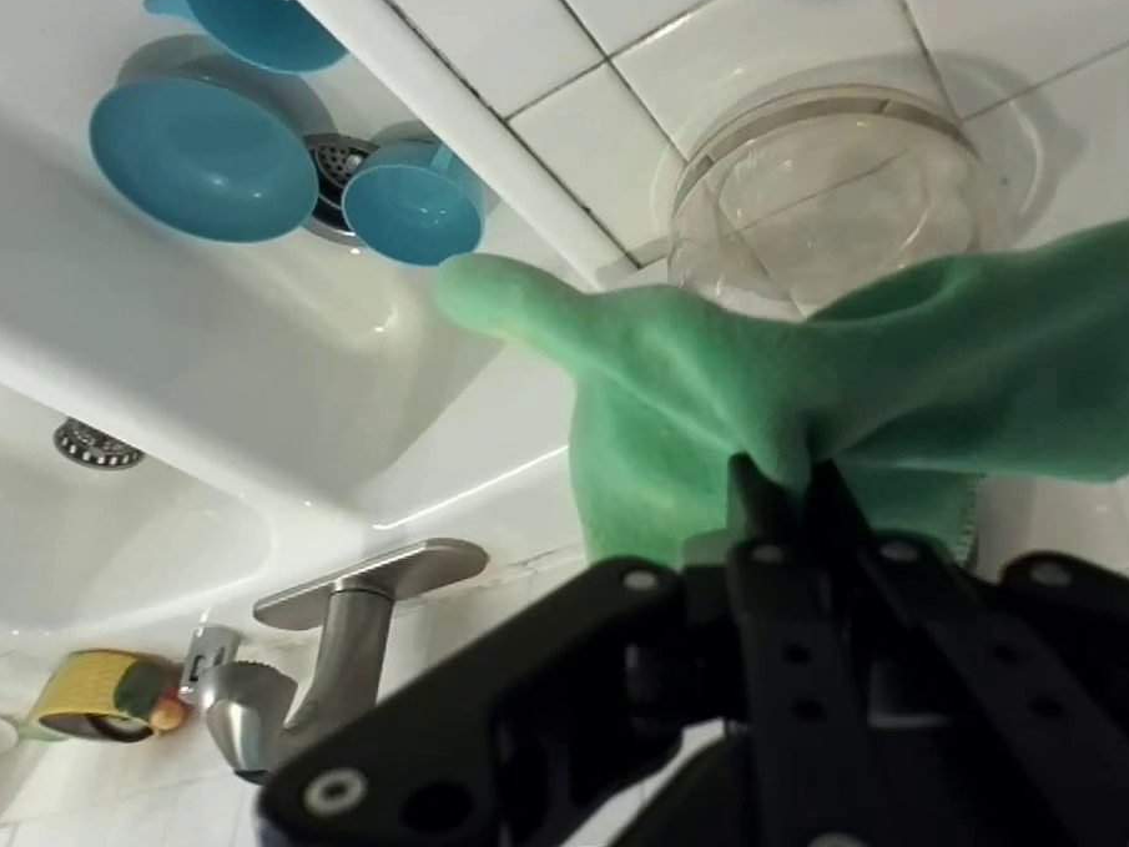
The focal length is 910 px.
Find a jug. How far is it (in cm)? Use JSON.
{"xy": [836, 186], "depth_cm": 43.5}
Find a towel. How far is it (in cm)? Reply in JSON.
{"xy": [917, 359], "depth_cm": 15.6}
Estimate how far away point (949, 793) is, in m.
0.086
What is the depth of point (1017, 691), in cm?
9.2
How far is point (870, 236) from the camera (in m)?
0.460
